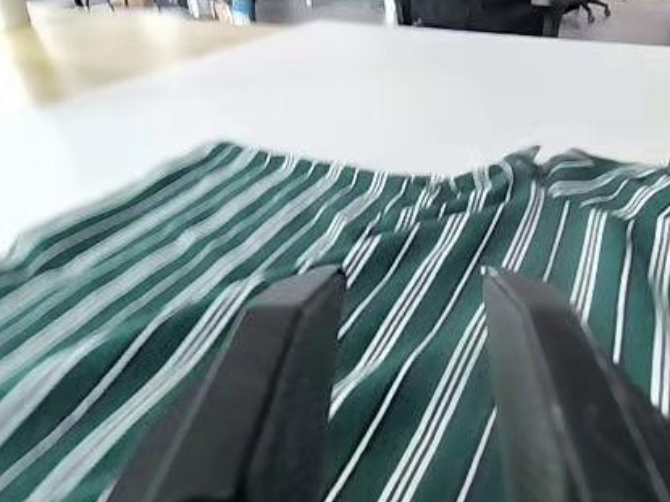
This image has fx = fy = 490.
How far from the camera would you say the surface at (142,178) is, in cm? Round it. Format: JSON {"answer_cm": 36}
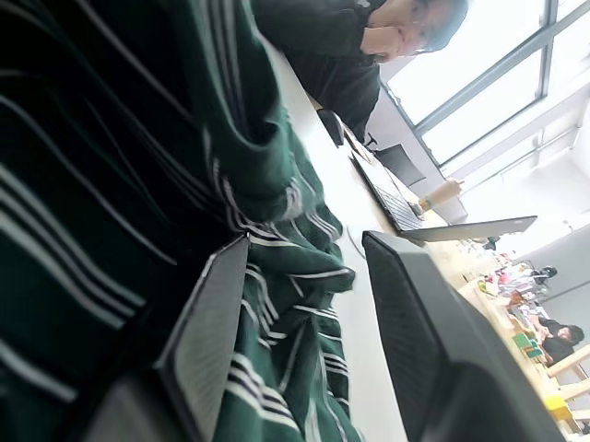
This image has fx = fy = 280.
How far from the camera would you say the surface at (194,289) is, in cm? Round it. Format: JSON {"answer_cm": 6}
